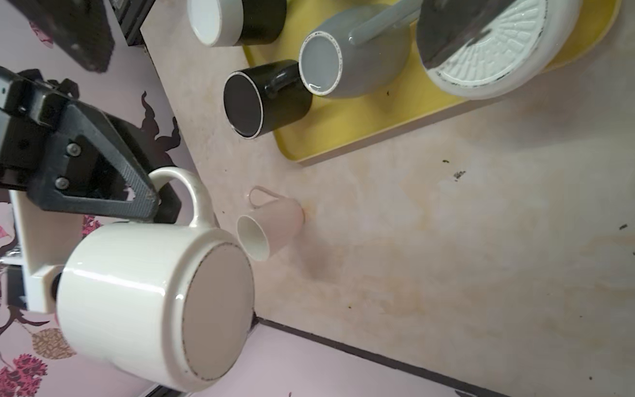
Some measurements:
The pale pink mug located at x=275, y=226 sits 20.0 in from the camera.
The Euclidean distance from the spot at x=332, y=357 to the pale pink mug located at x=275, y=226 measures 13.5 in.
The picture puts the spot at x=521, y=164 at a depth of 13.8 in.
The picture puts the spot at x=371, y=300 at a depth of 21.4 in.
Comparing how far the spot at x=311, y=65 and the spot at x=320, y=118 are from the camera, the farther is the spot at x=320, y=118.
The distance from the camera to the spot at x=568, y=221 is 13.5 in.
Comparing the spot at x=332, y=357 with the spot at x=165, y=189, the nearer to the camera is the spot at x=165, y=189.
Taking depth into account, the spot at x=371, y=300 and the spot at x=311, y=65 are 14.3 in apart.
